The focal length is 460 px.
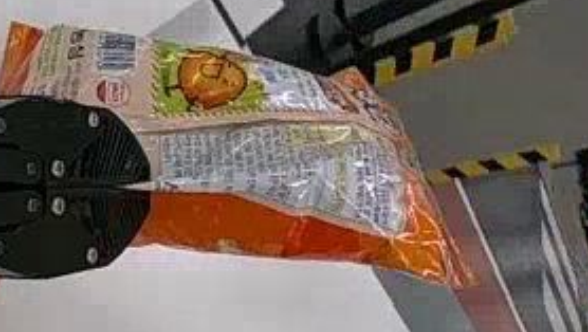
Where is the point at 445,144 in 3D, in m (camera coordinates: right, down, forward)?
(0.747, -0.104, 2.280)

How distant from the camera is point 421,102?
2210 mm

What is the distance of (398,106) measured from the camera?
2.276m

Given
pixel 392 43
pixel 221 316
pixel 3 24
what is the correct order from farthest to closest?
pixel 392 43 > pixel 221 316 > pixel 3 24

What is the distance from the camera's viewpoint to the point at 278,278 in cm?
49.8

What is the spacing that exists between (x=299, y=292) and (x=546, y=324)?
5413 millimetres

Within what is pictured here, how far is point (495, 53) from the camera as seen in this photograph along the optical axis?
1971mm

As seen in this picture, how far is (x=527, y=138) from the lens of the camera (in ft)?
6.904

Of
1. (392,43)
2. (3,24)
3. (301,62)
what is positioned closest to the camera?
(3,24)

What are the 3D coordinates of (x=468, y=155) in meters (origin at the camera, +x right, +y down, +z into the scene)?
(0.859, -0.051, 2.267)

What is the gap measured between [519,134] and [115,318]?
2.136m

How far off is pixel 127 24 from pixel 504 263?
4254 millimetres

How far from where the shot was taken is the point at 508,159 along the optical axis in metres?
2.198

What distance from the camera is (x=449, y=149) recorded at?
228.8 cm

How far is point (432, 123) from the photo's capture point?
7.369 ft

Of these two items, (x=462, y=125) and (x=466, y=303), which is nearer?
(x=462, y=125)

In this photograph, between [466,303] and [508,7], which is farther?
[466,303]

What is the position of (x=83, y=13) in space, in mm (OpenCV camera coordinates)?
(-148, -107, 325)

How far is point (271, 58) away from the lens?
73.16 inches

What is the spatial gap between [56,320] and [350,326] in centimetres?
37.3

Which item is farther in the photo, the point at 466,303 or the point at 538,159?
the point at 466,303

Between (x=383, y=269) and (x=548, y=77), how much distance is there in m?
1.116

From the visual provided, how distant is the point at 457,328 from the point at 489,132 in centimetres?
136.4
